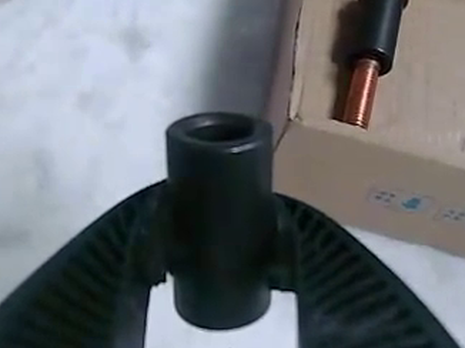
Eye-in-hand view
| gripper opening for the upright black sleeve | 0.9 in. |
| est. length of the upright black sleeve | 1.6 in. |
| range to the upright black sleeve | 4.5 in. |
